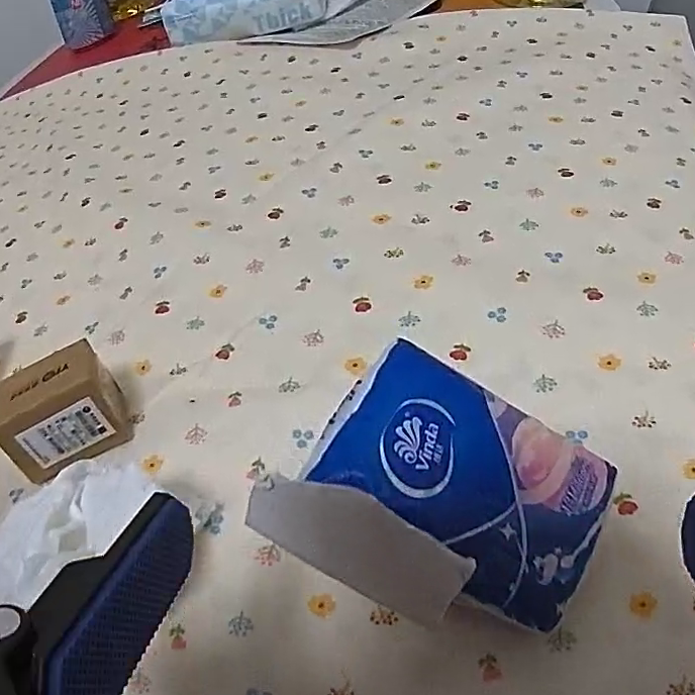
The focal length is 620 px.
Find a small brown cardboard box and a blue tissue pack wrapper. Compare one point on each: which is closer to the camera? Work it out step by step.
Small brown cardboard box: pixel (61, 409), depth ~ 18.0 cm
Blue tissue pack wrapper: pixel (448, 455), depth ~ 14.9 cm
Depths: 14.9 < 18.0
Answer: blue tissue pack wrapper
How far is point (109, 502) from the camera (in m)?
0.165
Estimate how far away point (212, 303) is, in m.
0.250
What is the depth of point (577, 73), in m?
0.376
